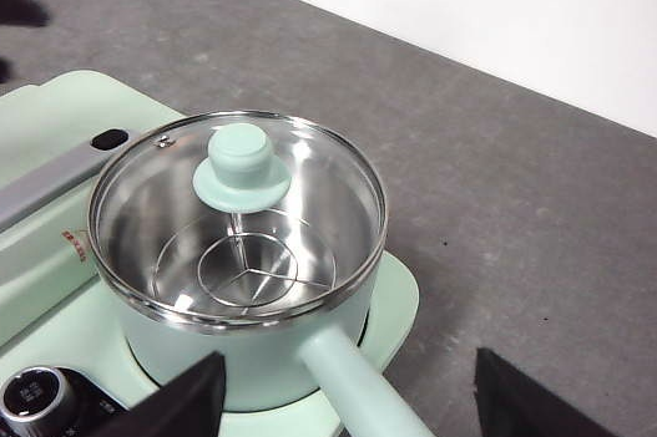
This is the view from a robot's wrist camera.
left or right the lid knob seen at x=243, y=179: Left
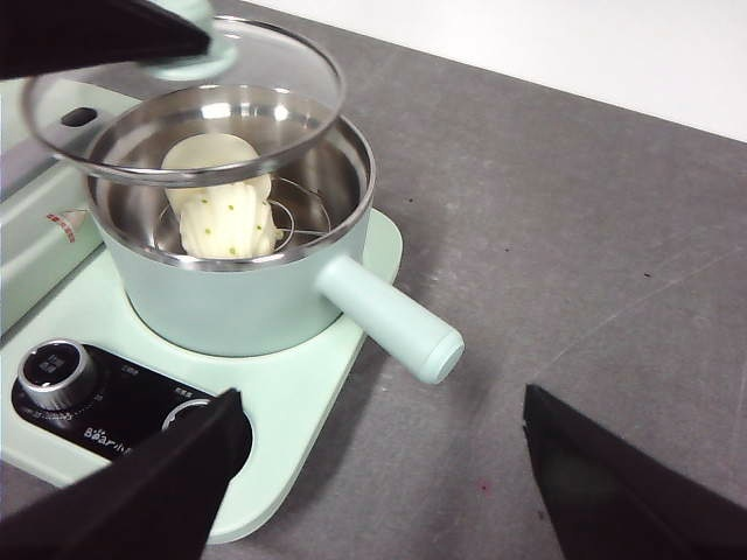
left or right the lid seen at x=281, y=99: Left
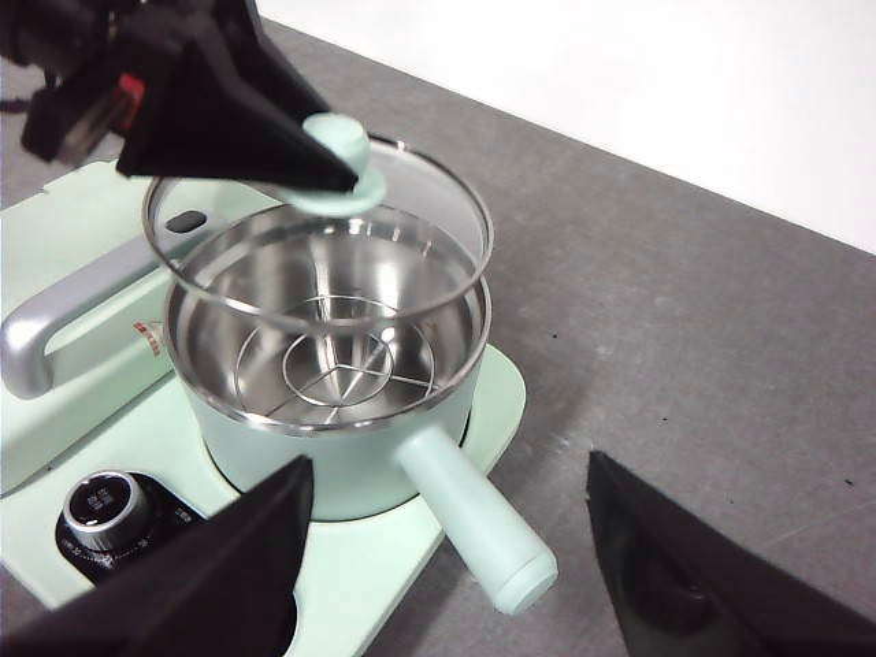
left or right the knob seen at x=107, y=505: Left
